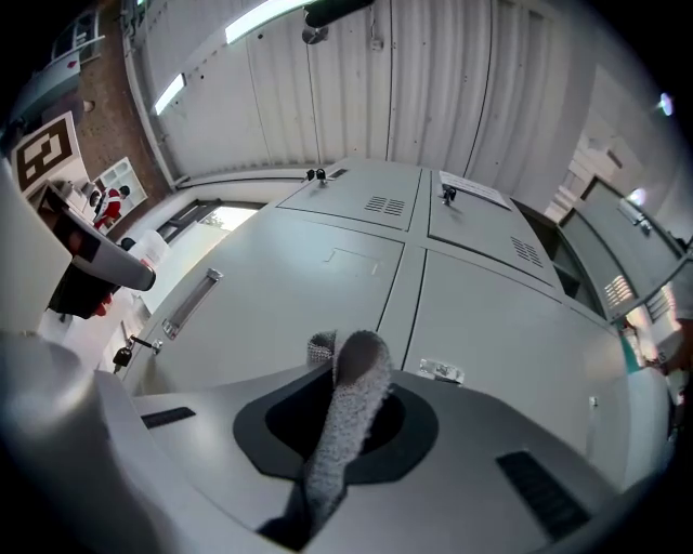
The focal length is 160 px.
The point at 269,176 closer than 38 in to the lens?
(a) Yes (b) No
(b) No
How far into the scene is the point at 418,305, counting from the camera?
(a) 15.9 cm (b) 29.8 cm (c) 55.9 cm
(a) 15.9 cm
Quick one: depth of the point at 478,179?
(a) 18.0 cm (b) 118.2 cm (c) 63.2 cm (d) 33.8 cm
(b) 118.2 cm
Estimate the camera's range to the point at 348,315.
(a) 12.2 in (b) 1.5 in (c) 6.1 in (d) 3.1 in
(c) 6.1 in
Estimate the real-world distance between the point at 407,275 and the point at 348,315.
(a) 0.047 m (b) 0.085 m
(b) 0.085 m
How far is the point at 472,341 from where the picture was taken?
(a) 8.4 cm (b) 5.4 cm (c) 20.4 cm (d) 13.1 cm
(d) 13.1 cm
